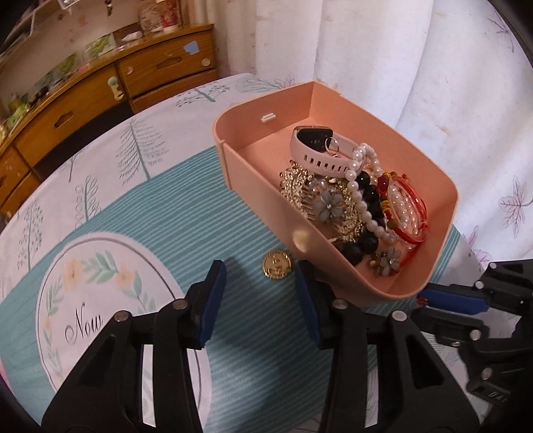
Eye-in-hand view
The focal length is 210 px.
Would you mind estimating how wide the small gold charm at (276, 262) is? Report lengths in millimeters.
19 mm
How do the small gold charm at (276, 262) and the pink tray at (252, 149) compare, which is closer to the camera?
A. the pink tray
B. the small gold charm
B. the small gold charm
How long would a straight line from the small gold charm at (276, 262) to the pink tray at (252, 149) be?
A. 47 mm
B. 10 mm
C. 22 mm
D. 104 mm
D. 104 mm
